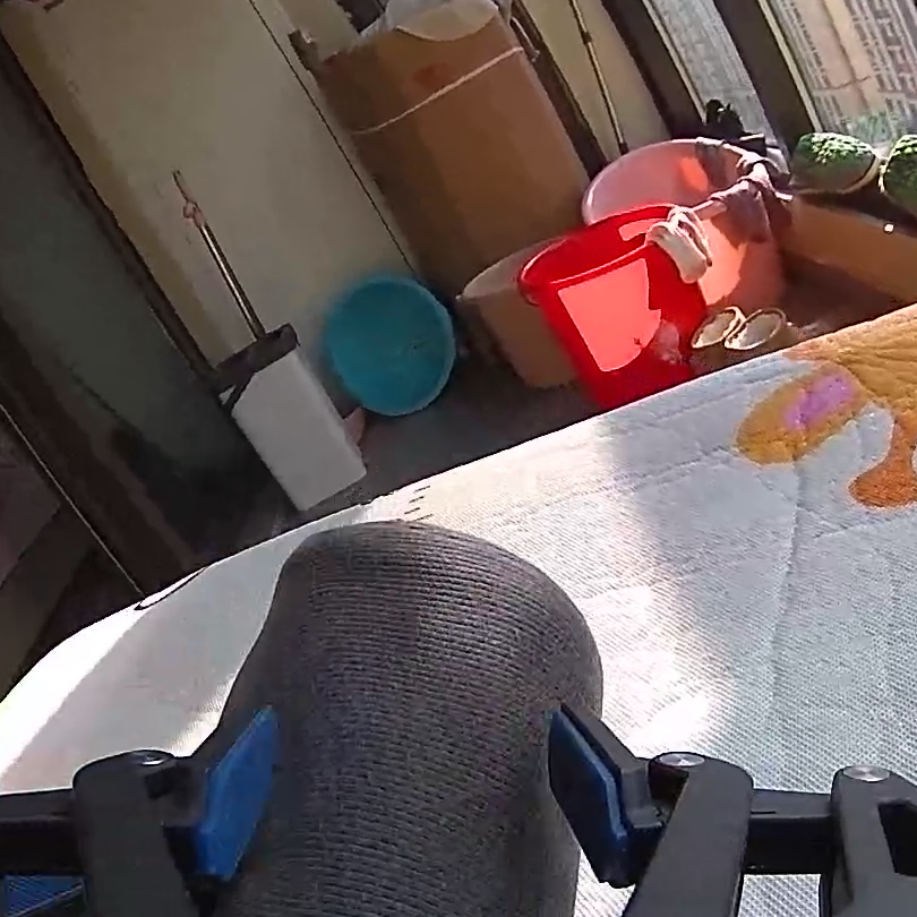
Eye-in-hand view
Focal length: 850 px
Question: Do you know how wide the teal basin seen at column 388, row 340 is? (Unit: metres)
Answer: Roughly 0.37 meters.

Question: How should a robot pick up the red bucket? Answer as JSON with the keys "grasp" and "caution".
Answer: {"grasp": "Hold it by the rim and lift it slowly, keeping it upright", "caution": "Check first for anything inside it or hanging over its rim"}

Question: Distance from the teal basin seen at column 388, row 340 to the cardboard box seen at column 445, row 125? (Unit: metres)
Answer: Roughly 0.57 meters.

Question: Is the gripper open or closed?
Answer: The gripper is open, with its two blue-padded jaws apart.

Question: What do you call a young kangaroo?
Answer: A young kangaroo is called a joey.

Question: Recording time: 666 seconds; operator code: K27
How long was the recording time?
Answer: The recording time was 666 seconds.

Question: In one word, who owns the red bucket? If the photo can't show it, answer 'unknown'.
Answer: Unknown

